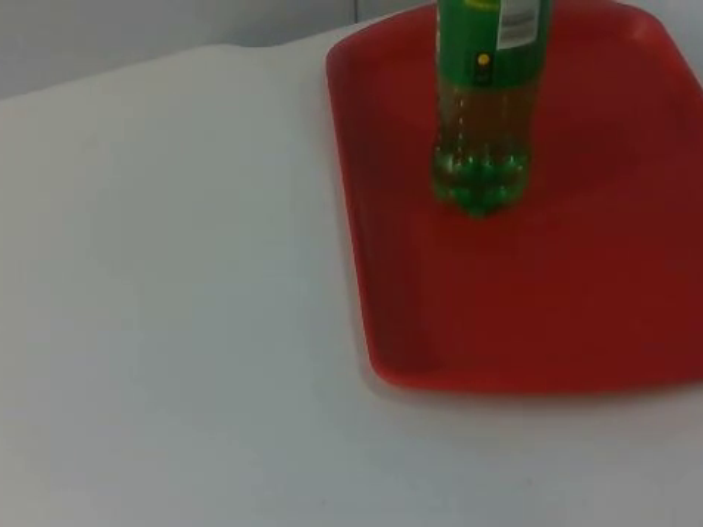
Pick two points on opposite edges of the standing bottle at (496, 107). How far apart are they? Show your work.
True span ≈ 5.6 cm
Edges: (437, 106), (533, 108)
Span in the image = √((533 - 437)² + (108 - 106)²) = 96 px
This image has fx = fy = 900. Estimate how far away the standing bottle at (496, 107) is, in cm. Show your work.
Depth = focal length × true span / span in the image = 900 × 5.6 / 96 = 52.5 cm
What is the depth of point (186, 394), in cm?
50.6
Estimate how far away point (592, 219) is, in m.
0.573
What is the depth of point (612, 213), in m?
0.576
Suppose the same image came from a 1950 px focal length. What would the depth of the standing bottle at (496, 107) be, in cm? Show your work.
Depth = focal length × true span / span in the image = 1950 × 5.6 / 96 = 113.8 cm
